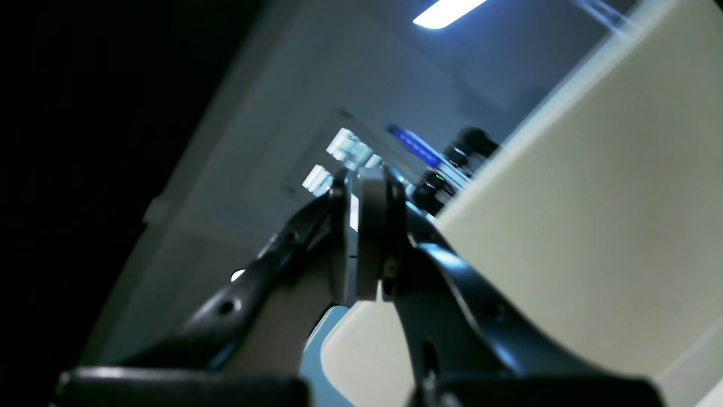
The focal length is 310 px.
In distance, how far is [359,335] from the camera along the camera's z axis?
51.5 centimetres

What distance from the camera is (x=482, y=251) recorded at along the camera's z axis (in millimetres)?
441

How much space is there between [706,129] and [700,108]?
29 millimetres

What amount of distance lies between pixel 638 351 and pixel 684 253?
0.15 metres

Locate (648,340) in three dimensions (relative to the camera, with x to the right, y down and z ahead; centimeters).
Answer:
(40.7, 19.4, 43.8)

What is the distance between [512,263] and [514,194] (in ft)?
0.32

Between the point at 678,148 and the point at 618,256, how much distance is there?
16.4 cm

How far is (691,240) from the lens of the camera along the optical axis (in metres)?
0.41

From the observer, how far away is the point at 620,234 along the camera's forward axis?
1.384 feet

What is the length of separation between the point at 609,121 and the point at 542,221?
160 mm

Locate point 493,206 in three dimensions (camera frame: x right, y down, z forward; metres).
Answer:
(0.178, 0.000, 0.433)

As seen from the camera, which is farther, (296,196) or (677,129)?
(296,196)

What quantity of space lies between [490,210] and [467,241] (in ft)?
0.18

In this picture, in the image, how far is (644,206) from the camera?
0.41m

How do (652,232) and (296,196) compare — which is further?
(296,196)

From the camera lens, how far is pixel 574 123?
1.357 ft

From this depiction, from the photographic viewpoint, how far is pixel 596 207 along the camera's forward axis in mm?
421

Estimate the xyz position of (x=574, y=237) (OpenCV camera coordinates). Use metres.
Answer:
(0.290, 0.043, 0.428)

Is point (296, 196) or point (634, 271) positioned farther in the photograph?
point (296, 196)

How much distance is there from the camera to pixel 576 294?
43.7 centimetres

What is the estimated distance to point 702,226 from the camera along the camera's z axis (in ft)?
1.34
